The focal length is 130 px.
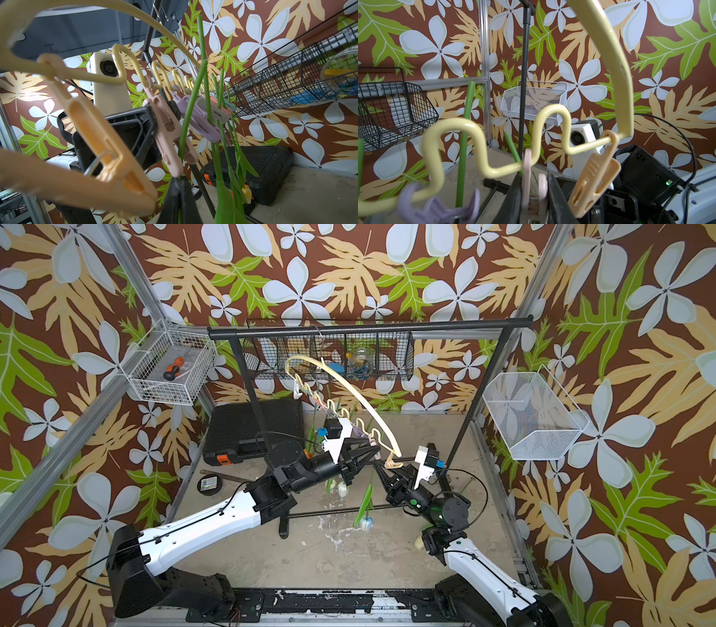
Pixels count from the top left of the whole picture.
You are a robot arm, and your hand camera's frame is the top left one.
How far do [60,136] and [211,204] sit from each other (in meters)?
0.741

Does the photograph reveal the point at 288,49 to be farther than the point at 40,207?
No

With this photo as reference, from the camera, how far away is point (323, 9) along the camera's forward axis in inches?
13.27

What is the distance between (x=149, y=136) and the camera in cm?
9.2

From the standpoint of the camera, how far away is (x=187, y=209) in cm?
6.5

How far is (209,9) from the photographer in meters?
0.629

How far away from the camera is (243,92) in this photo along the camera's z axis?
64.4 cm

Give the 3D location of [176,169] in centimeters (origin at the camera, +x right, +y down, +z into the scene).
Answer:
(-0.1, 3.6, 8.5)

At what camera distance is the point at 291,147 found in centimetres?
55.3

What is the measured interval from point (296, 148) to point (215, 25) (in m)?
0.643

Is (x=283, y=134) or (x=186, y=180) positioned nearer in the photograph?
(x=186, y=180)

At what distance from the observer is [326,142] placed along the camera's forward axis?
441 millimetres

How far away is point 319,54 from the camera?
351mm

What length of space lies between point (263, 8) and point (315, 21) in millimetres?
161

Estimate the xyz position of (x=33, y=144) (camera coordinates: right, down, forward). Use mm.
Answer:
(-677, 144, 584)

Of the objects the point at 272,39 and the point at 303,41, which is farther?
the point at 272,39

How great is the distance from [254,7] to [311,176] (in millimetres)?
614

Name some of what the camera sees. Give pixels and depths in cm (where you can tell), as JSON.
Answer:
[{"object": "pink clothespin", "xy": [168, 131], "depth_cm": 9.3}, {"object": "green flower stem", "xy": [191, 108]}]
